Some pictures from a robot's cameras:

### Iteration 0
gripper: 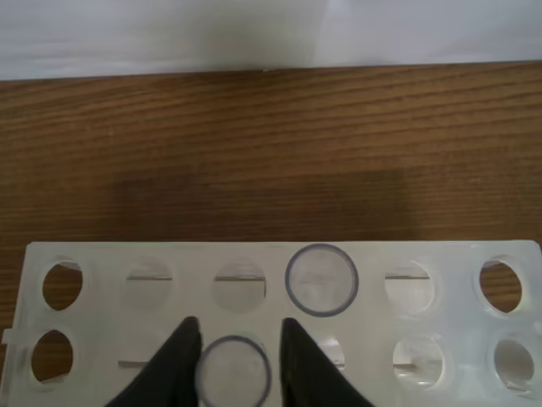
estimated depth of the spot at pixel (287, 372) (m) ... 0.080

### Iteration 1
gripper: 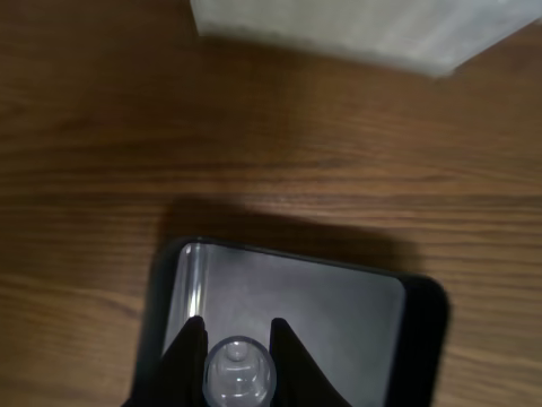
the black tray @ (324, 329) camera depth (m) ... 0.268
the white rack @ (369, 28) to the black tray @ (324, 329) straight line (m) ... 0.207
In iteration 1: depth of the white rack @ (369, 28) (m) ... 0.241
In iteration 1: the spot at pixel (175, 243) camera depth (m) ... 0.254
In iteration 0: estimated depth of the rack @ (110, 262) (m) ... 0.125
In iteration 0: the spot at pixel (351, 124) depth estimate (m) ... 0.251
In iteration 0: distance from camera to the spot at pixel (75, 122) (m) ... 0.242
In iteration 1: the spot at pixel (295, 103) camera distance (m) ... 0.269
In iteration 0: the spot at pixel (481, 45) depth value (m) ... 0.256
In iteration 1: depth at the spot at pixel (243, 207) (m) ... 0.265
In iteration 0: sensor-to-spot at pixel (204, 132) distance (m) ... 0.244
